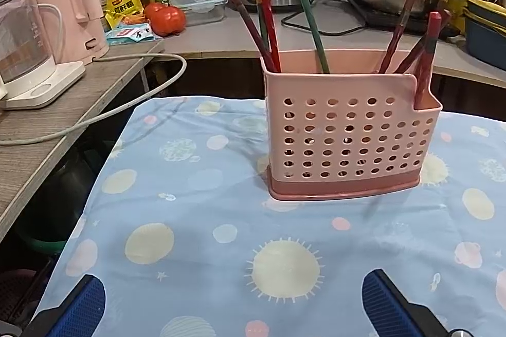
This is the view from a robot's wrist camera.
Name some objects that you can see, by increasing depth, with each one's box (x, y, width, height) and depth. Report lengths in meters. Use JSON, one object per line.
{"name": "chopstick", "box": [413, 12, 29, 98], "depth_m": 0.213}
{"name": "chopstick", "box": [393, 10, 56, 63], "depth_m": 0.222}
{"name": "pink plastic utensil holder", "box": [263, 49, 179, 152], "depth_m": 0.279}
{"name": "red tomato", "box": [148, 6, 38, 30], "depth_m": 0.699}

